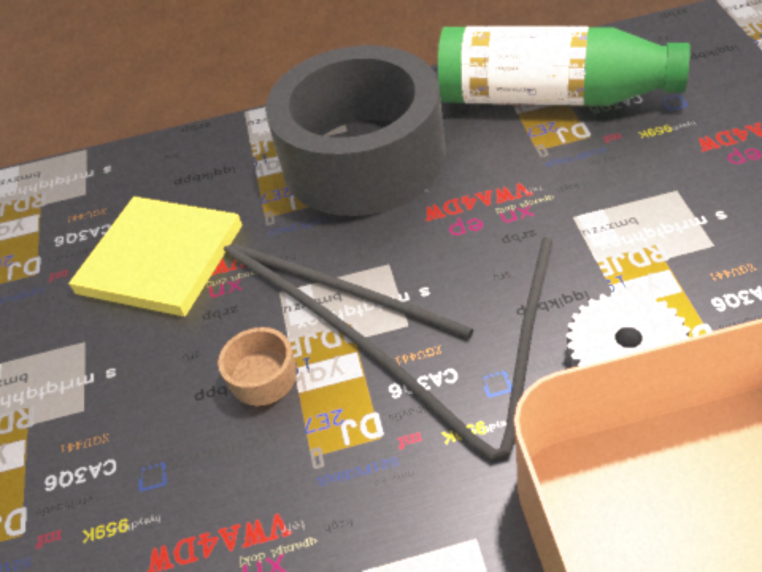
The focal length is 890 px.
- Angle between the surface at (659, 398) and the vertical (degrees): 0 deg
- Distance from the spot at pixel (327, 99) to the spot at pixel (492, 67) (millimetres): 106 mm
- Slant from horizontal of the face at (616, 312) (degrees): 0 deg
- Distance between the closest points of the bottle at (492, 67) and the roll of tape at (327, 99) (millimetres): 9 mm
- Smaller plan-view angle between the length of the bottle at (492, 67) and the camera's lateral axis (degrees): 11 deg
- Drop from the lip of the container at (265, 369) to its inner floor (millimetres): 15 mm
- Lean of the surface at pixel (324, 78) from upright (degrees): 0 deg
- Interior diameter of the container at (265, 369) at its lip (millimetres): 32 mm
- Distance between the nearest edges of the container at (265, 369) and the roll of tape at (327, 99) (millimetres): 102 mm
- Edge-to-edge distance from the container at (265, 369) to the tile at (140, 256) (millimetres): 48 mm
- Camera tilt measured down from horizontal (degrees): 48 deg
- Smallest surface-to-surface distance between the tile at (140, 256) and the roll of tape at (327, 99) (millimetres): 37 mm
